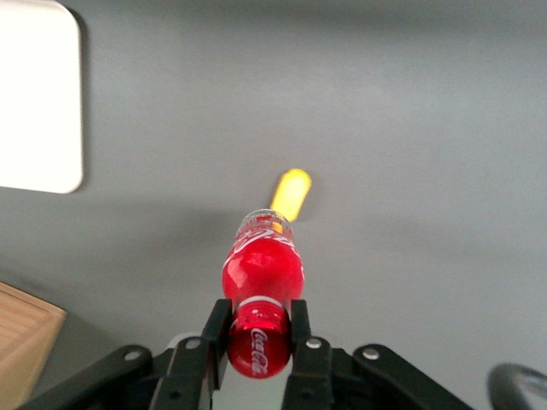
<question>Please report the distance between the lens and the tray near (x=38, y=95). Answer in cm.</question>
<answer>Its depth is about 47.3 cm.</answer>
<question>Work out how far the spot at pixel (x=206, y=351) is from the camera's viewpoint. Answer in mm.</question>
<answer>Close to 107 mm.</answer>
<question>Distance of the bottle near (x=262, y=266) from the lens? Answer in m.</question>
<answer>Roughly 0.168 m from the viewpoint.</answer>
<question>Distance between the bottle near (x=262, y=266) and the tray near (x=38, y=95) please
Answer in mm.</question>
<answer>Estimated: 495 mm.</answer>
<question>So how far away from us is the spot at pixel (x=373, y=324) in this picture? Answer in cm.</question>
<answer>About 57.8 cm.</answer>
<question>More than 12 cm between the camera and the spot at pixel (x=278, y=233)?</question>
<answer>Yes.</answer>
